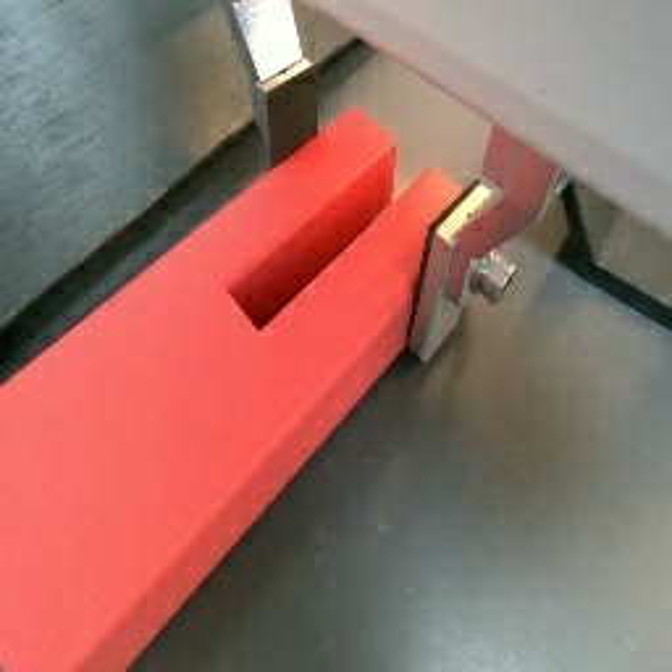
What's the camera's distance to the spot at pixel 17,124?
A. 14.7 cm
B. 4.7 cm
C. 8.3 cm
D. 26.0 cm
A.
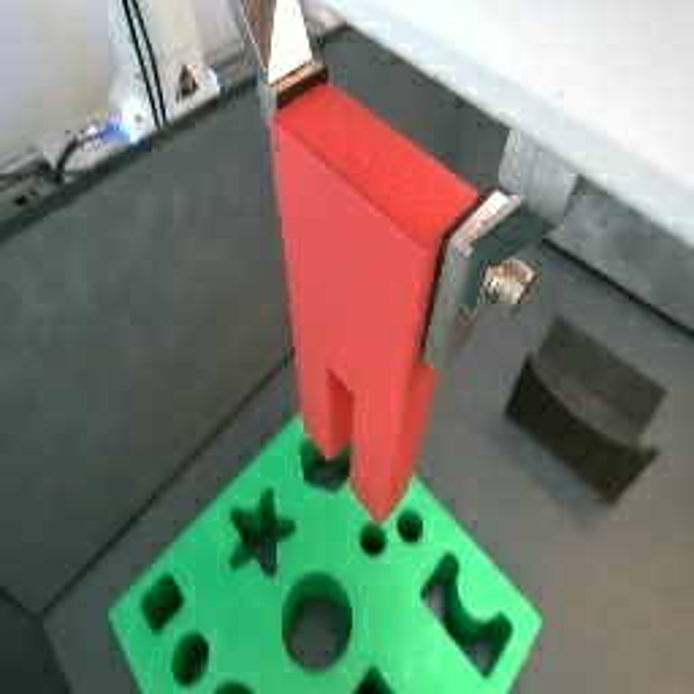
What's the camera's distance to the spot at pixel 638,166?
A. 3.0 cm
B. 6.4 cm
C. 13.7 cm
B.
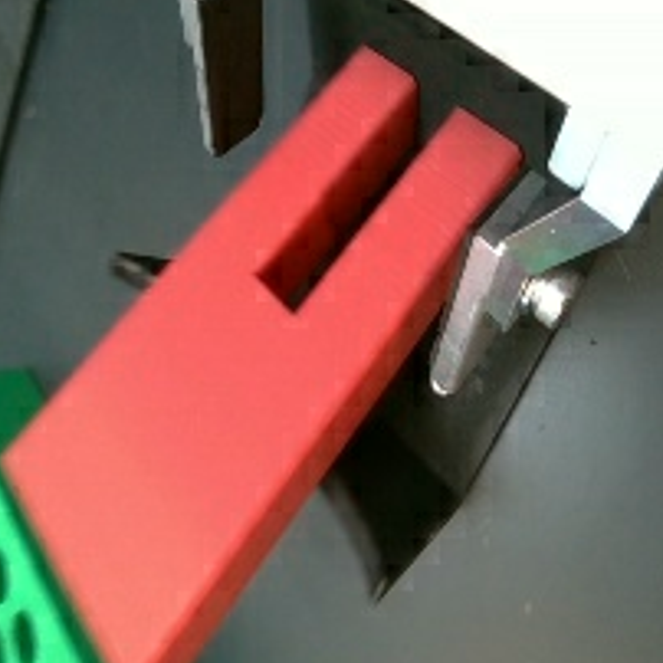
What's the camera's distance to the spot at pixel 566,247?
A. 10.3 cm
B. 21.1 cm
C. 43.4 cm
A.
